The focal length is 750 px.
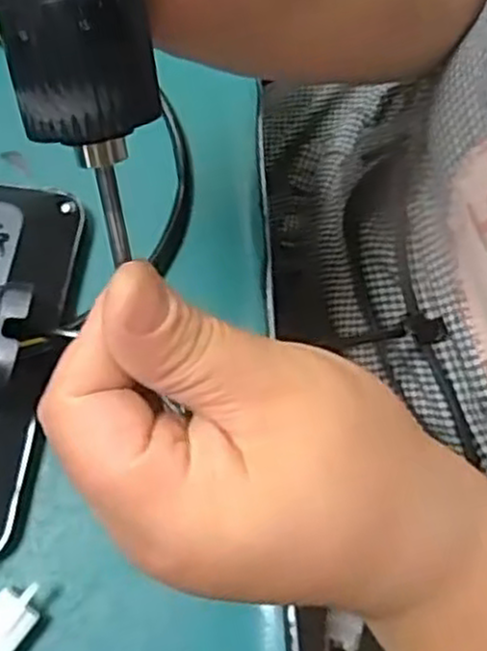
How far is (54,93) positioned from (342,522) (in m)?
0.122

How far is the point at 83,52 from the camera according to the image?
15.3cm

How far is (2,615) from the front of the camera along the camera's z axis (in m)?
0.287

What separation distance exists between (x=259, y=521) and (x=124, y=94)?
0.343 ft

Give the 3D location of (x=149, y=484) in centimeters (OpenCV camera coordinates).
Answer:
(-2.2, 3.6, 18.2)

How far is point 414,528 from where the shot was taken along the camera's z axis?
199 millimetres

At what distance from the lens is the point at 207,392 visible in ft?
0.619

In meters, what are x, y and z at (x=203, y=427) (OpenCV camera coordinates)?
(-0.010, 0.024, 0.192)

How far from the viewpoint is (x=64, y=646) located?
11.78 inches

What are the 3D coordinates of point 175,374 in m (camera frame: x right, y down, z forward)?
(-0.017, 0.011, 0.187)

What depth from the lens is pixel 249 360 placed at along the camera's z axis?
0.190m

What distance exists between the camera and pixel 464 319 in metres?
0.317

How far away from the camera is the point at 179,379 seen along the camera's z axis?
0.188m

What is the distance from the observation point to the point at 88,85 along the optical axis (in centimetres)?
15.6
